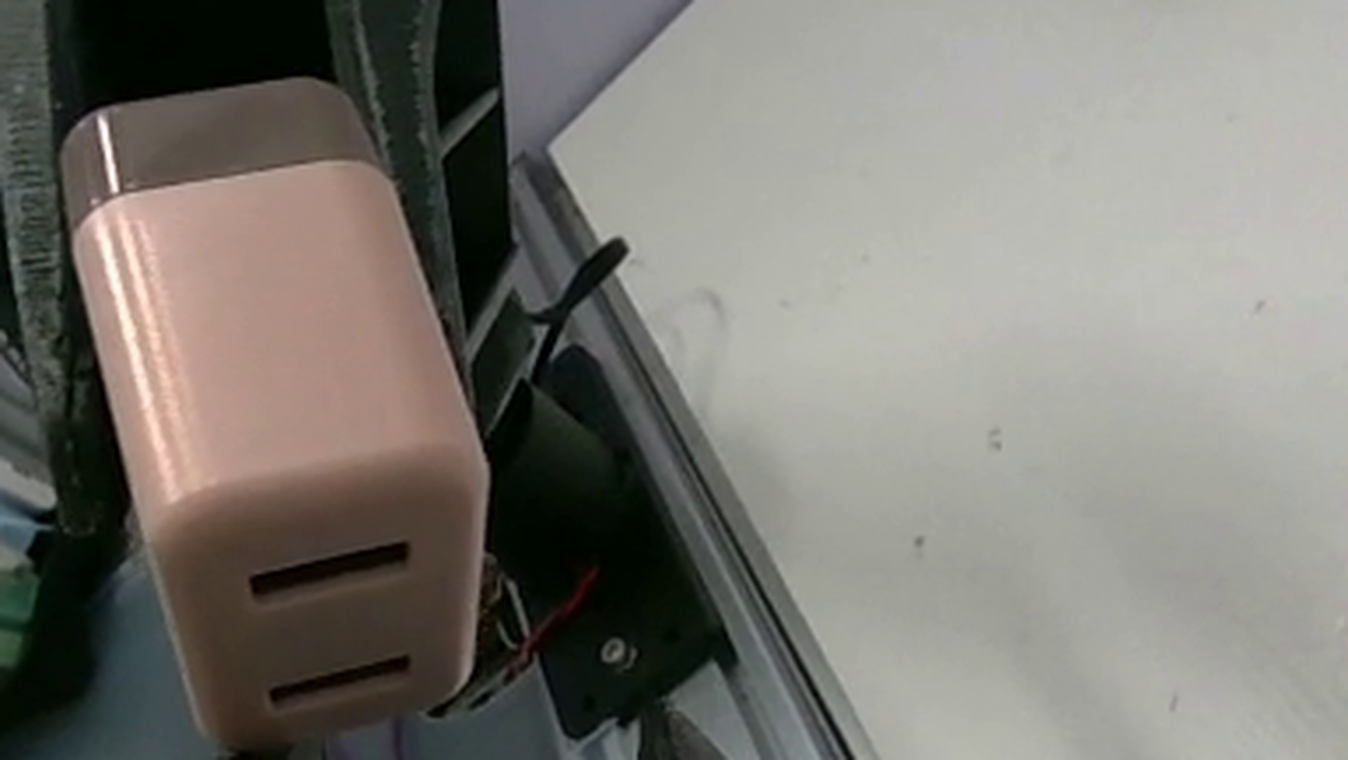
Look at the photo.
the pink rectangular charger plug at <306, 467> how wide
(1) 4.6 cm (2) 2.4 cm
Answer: 2
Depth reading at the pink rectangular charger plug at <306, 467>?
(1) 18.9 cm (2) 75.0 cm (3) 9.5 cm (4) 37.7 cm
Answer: 3
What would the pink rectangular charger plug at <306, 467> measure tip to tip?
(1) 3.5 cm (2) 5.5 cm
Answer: 2
